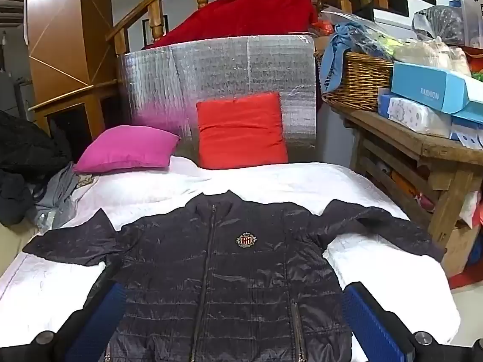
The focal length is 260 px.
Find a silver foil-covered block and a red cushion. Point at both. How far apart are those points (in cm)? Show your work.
Silver foil-covered block: at (164, 81), depth ≈ 119.3 cm
Red cushion: at (240, 131), depth ≈ 116.4 cm
Gap in the image plane ≈ 47.8 cm
Depth gap = 119.3 - 116.4 = 2.9 cm
Straight-line distance = √(gap in the image plane² + depth gap²) = √(47.8² + 2.9²) = 47.9 cm
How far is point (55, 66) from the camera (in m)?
0.93
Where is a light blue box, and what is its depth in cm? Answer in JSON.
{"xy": [430, 91], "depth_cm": 49.4}
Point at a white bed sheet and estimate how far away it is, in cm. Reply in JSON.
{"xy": [37, 293], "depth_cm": 51.8}
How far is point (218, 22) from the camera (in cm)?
104.1
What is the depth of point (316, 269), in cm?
50.3
